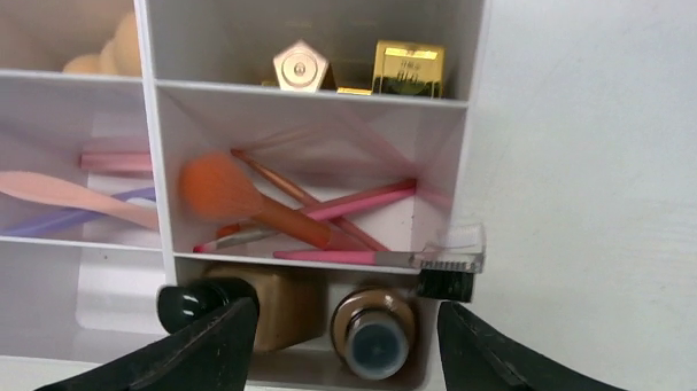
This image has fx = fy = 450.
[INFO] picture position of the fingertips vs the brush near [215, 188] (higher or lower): lower
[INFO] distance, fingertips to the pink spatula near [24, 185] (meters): 0.149
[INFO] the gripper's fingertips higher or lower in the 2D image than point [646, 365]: higher
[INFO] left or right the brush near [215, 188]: left
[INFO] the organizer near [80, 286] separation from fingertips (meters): 0.174
